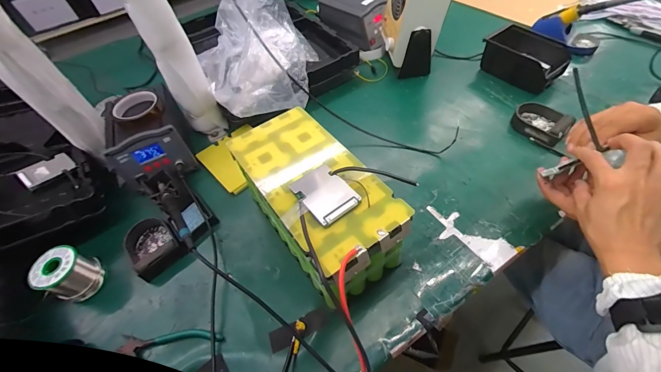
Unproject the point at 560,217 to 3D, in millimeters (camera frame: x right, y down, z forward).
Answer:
(384, 53, 508)

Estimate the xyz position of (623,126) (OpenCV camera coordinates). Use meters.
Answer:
(0.396, -0.080, 0.408)

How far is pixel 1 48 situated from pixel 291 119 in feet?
1.375

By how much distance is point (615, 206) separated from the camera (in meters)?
0.335

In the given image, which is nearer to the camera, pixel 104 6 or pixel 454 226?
pixel 454 226

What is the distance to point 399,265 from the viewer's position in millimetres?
479

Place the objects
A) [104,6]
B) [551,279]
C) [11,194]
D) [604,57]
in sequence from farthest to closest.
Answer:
[104,6], [604,57], [551,279], [11,194]

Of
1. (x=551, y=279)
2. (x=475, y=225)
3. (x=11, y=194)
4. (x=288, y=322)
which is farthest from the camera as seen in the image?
(x=551, y=279)

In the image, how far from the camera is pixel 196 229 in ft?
1.774

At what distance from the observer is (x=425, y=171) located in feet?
1.908

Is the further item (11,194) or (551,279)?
(551,279)

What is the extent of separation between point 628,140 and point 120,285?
2.475 feet

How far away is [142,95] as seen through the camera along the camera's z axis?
0.620m

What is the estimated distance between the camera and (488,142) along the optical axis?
0.623 meters

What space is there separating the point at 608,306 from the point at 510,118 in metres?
0.441

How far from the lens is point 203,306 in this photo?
18.97 inches

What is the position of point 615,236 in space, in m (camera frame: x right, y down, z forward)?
(0.311, 0.055, 0.330)

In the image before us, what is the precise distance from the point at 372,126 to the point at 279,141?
27.5cm

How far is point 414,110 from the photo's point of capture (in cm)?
70.4

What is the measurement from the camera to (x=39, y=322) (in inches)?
17.98

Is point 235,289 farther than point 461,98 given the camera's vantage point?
No

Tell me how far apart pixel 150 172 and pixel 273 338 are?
0.386 m

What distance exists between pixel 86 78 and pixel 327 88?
2.219 ft
